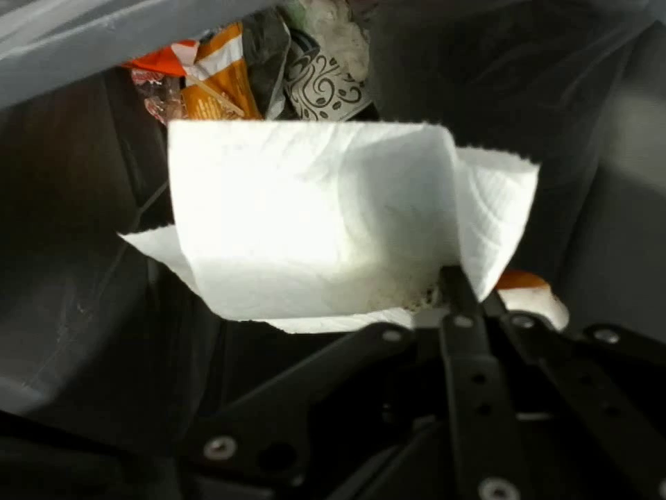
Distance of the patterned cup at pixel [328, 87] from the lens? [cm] approximately 44.2 cm
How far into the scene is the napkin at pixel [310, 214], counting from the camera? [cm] approximately 16.6 cm
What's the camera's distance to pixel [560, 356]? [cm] approximately 10.3 cm
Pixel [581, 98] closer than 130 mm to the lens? no
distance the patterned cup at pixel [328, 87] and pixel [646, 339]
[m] approximately 0.372 m
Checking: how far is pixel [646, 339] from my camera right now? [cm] approximately 11.5 cm
